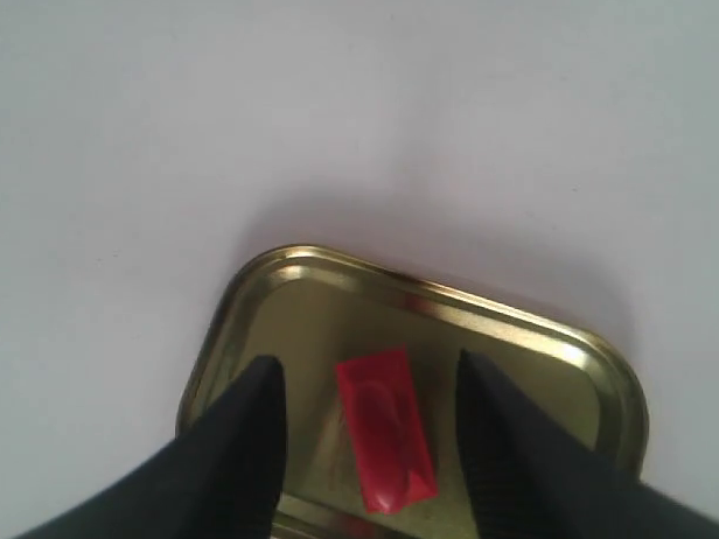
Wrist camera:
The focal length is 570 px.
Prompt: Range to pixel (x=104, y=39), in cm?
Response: About 21.3 centimetres.

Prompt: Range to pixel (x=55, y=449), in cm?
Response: About 19.1 centimetres.

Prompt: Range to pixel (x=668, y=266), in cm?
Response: About 18.9 centimetres.

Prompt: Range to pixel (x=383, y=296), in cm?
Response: About 18.4 centimetres.

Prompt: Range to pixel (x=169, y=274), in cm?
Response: About 19.4 centimetres.

